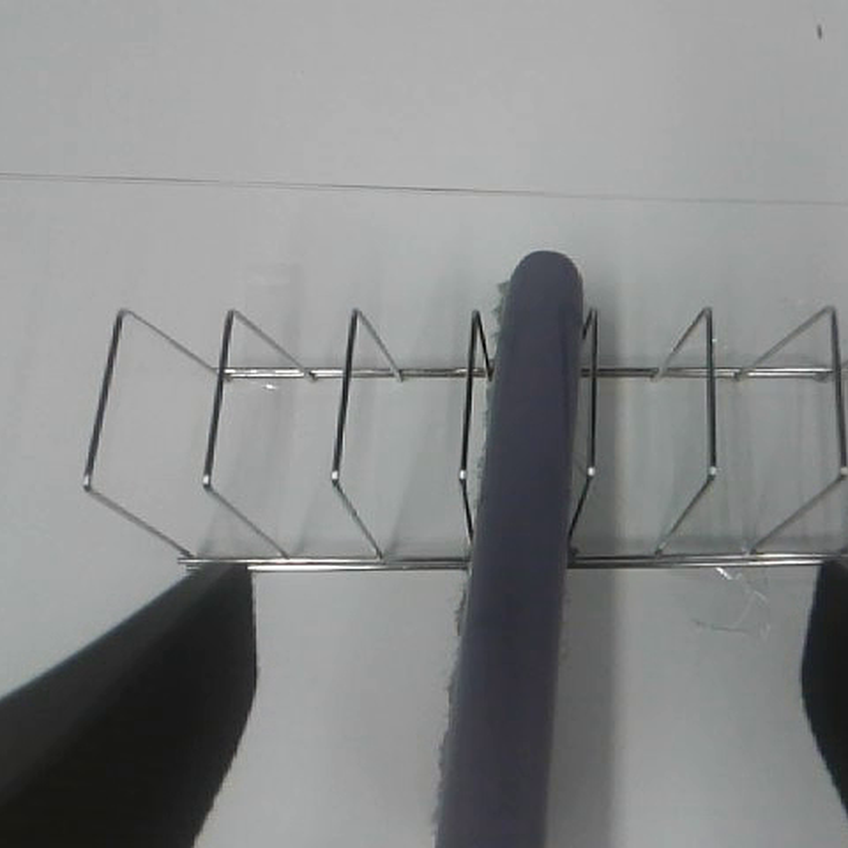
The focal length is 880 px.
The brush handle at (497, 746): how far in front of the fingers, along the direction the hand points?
about 7.6cm
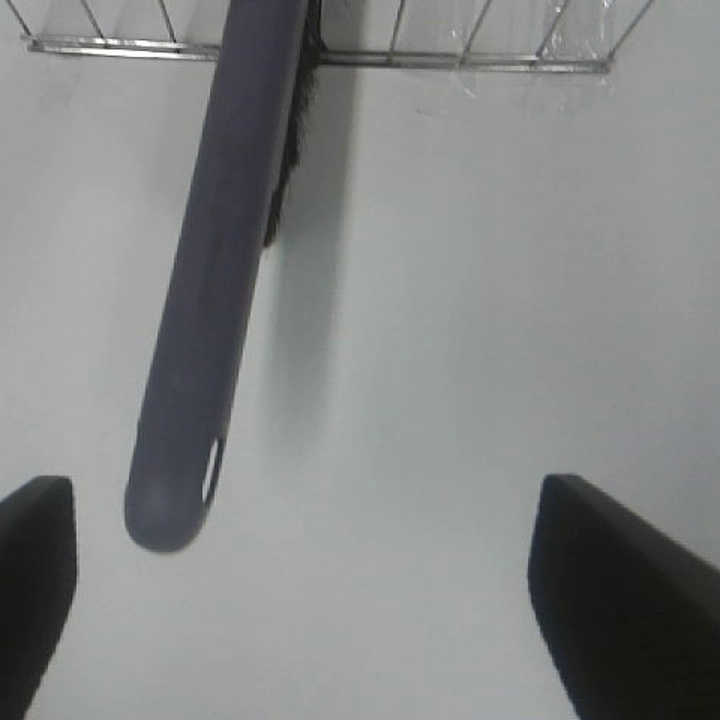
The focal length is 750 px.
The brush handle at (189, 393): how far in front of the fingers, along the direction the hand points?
about 11.4cm
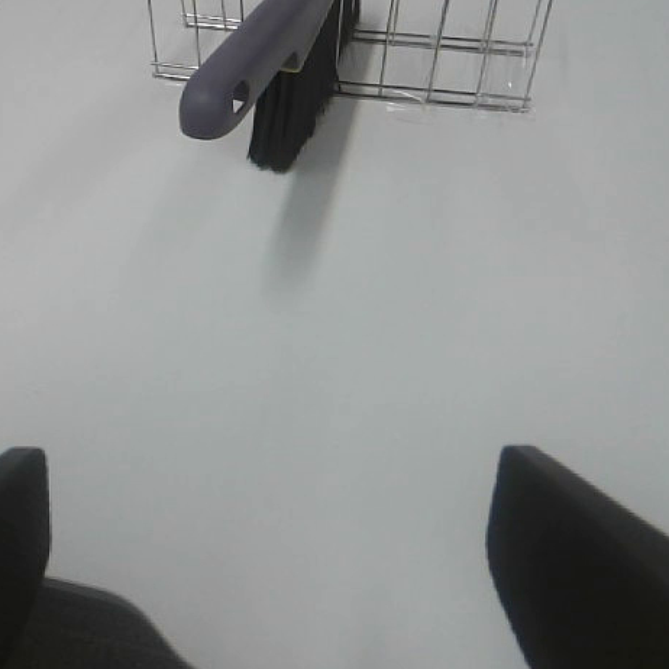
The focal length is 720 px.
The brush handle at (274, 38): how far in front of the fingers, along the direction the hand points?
about 32.5cm
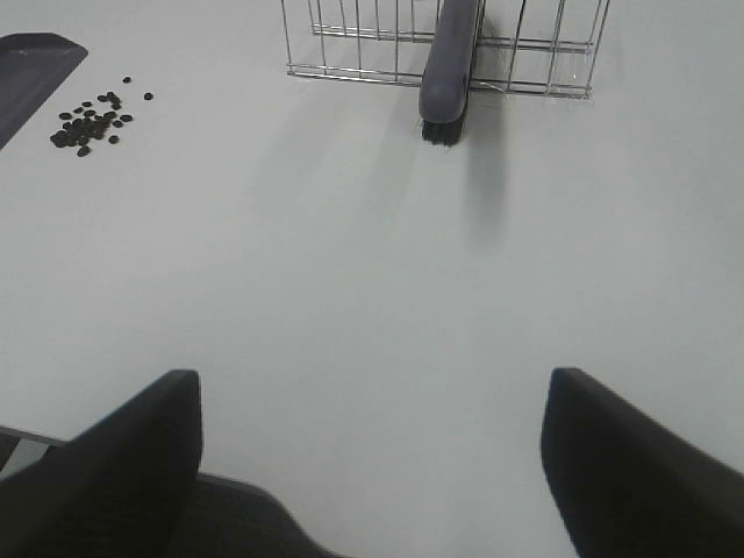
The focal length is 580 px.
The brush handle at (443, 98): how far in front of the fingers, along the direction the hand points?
about 25.2cm
